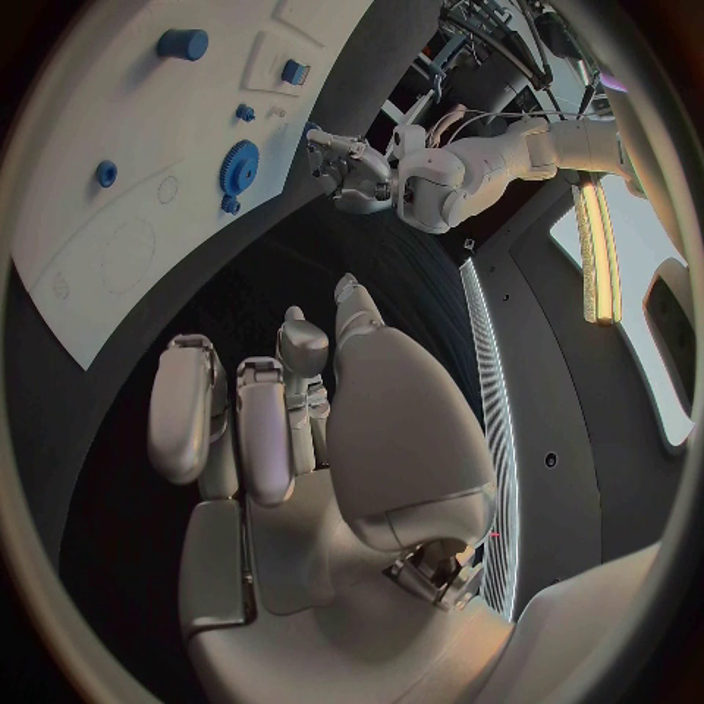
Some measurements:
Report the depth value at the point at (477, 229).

7.9 feet

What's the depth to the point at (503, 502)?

2.6 feet

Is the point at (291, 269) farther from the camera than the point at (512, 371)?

No

